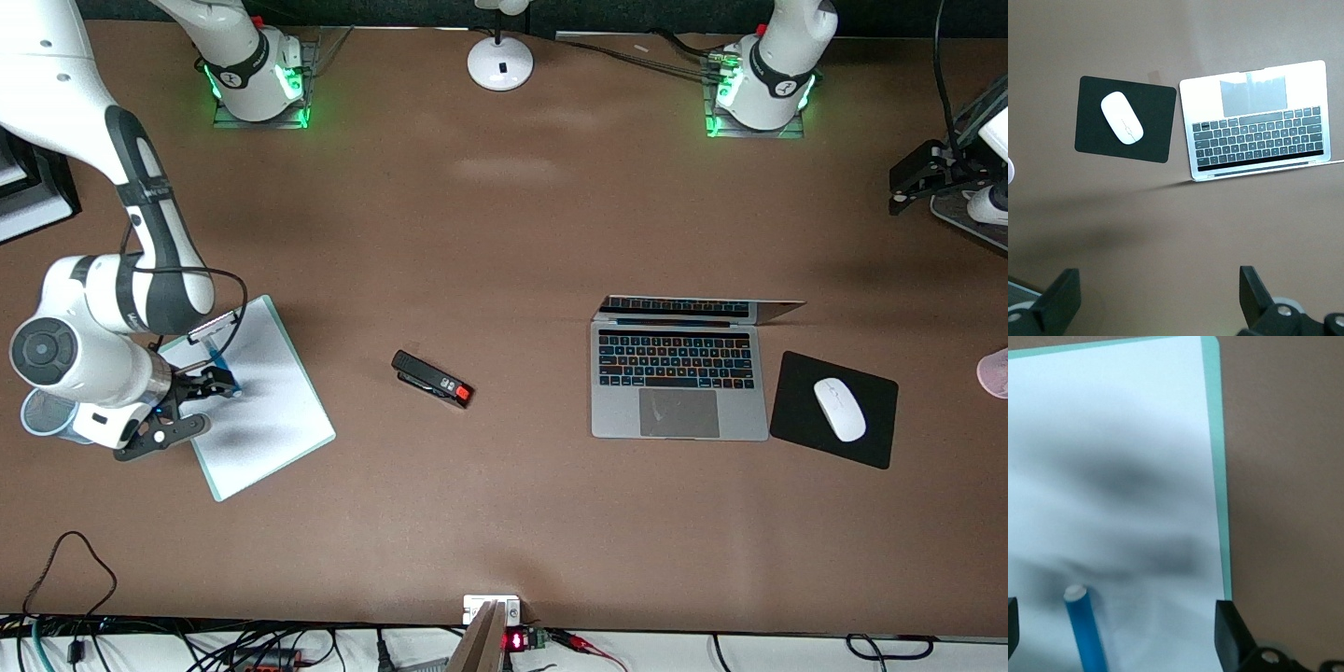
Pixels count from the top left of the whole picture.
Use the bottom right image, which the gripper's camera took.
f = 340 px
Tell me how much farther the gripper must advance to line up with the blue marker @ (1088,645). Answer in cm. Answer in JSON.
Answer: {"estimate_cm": 4.8}
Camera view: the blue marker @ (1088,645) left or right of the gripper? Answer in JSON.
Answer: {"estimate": "left"}
